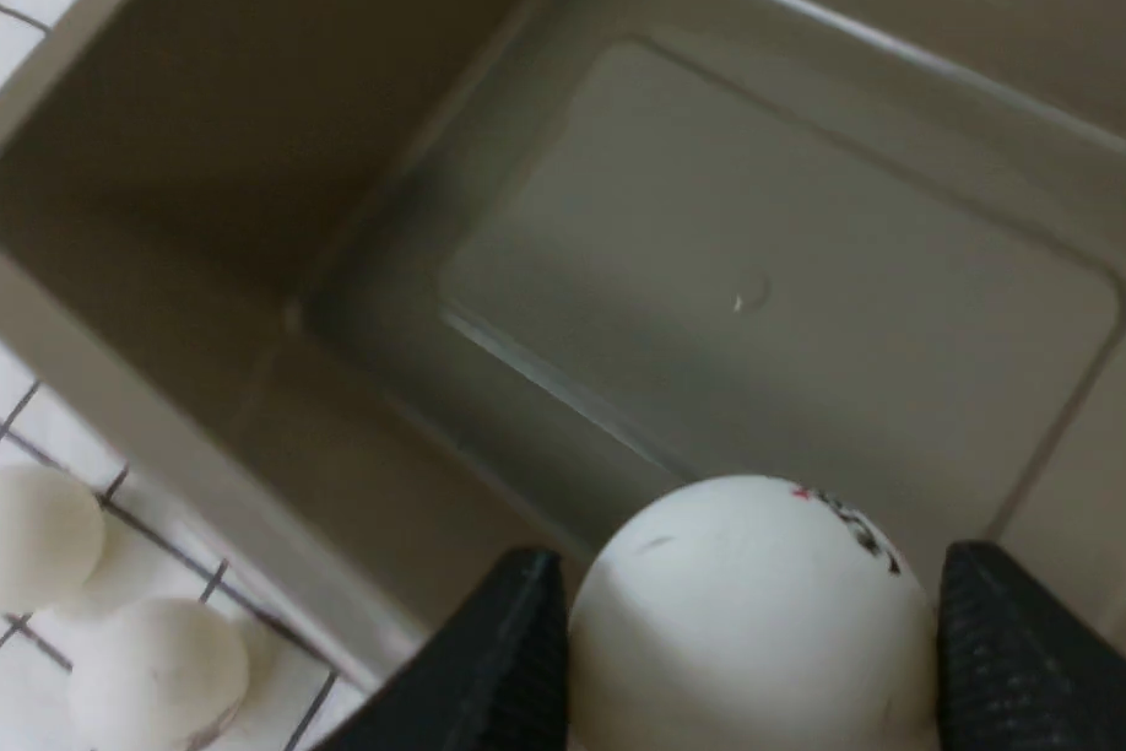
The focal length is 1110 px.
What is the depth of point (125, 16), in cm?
27.1
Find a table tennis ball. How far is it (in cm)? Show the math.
Pixel: (753, 627)
Opposite edges: (570, 620), (932, 620)
Apparent span = 932 - 570 = 362 px
Actual span ~ 3.7 cm
Distance from the camera = focal length * actual span / apparent span = 1110 * 3.7 / 362 = 11.3 cm
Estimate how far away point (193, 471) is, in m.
0.213
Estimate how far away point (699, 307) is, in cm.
30.2
